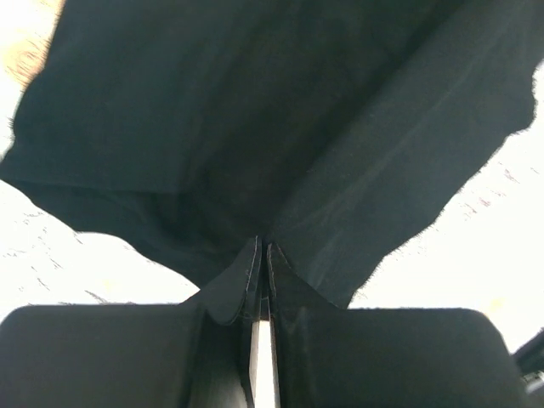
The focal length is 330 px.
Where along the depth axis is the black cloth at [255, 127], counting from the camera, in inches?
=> Approx. 8.4 in
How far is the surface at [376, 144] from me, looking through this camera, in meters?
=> Approx. 0.211 m
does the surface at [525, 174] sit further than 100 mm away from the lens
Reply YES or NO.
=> YES
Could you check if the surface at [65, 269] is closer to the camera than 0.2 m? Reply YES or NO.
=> NO
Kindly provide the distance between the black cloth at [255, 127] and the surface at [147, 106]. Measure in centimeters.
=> Approx. 6.7 cm
